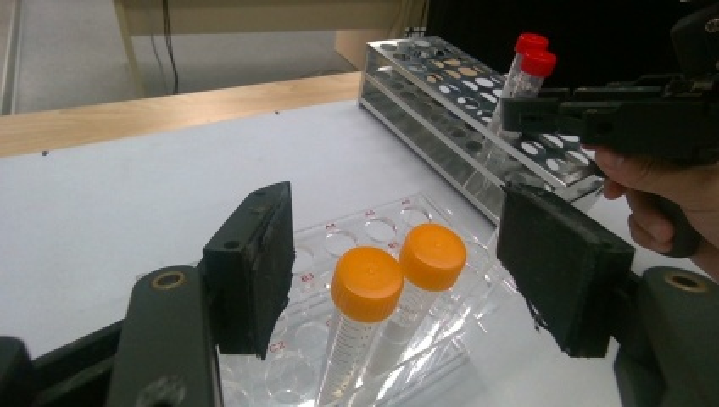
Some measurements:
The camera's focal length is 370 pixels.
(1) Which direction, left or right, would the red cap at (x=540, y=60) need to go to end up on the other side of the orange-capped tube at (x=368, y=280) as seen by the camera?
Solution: left
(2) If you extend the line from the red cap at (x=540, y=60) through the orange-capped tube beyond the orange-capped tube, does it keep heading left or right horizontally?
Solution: left
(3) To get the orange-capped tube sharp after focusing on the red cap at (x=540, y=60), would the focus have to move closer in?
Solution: yes
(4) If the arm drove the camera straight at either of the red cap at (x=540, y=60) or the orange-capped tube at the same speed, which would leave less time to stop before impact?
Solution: the orange-capped tube
